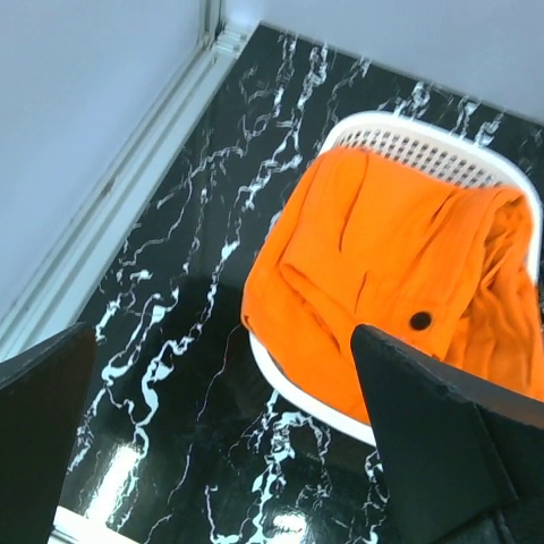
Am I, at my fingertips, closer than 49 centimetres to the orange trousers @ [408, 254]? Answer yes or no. yes
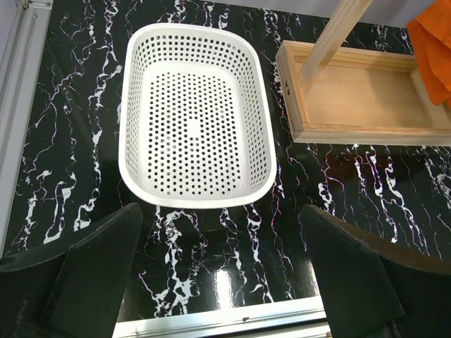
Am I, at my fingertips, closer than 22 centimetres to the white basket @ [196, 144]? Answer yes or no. no
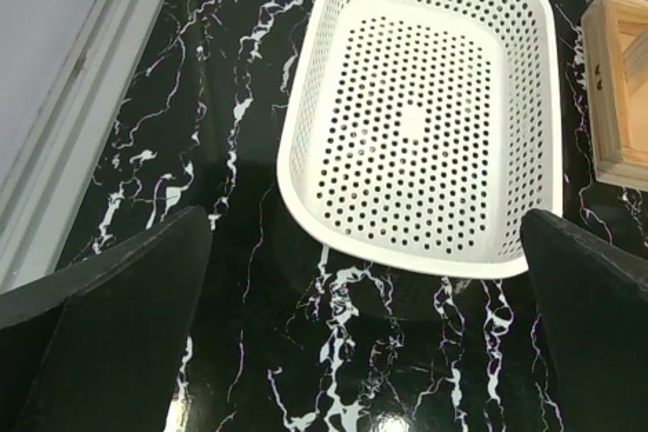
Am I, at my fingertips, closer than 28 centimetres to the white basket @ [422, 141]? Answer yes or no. no
